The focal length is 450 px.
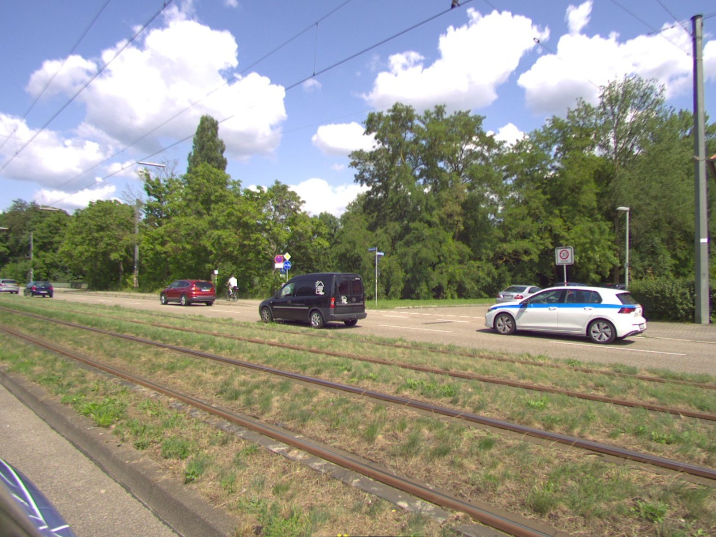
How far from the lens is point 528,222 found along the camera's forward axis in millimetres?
39148

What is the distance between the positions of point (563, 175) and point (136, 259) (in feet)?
155

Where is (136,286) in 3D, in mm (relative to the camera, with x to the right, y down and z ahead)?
(-25724, 2004, 53195)

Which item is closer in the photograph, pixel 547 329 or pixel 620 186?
pixel 547 329

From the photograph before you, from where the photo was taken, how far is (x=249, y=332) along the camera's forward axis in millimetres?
10357

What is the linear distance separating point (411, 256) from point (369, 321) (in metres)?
22.1

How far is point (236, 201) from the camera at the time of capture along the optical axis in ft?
119

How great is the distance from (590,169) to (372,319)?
36.3 meters

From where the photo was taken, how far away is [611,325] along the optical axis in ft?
35.8

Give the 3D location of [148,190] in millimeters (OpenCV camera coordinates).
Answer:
(-22263, -8104, 48606)

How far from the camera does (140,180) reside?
1858 inches

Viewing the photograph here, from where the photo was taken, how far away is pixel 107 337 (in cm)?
1001

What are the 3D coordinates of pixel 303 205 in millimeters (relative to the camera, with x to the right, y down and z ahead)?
(-4190, -4757, 34873)

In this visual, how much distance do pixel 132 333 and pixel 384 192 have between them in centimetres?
3136

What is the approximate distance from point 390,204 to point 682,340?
26.6m

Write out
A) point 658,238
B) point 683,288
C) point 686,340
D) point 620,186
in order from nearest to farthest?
point 686,340
point 683,288
point 620,186
point 658,238

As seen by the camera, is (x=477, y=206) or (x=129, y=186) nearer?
(x=477, y=206)

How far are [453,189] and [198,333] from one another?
29.9 m

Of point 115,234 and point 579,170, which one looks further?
point 115,234

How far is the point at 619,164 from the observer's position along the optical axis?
43734mm

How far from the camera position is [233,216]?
122ft

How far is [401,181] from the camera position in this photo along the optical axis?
36135mm

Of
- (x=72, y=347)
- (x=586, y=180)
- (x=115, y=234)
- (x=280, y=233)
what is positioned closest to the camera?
(x=72, y=347)
